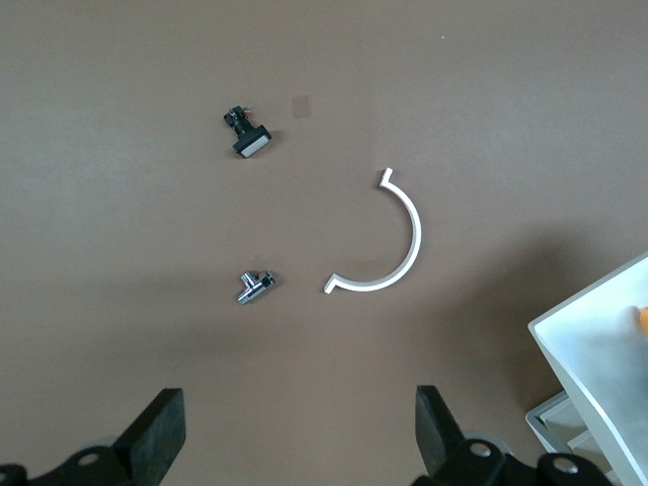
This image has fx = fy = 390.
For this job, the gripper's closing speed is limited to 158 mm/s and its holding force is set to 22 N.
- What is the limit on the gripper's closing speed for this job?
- The gripper's closing speed is limited to 158 mm/s.
- Guess how far pixel (67, 372) is from the lens. No need to be exact. Say it as you would aloud.
- Fifty-nine centimetres.
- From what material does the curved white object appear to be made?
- It appears to be made of plastic.
- From this vantage point, how far off is the spot at pixel (299, 410)? No need to be exact. Say it as you would aloud.
- Sixty centimetres.
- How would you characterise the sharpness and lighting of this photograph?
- The photograph is reasonably sharp, with soft, subdued lighting and diffuse shadows.
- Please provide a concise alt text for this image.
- Three small objects, one of them a white arc, lie on a plain brownish-grey surface, with dark gripper fingers at the bottom and a white container at the right.
- Give the 3D distance separating pixel (580, 38) and the spot at pixel (299, 410). No need to be exact. Say it as you would aloud.
- Sixty-seven centimetres.
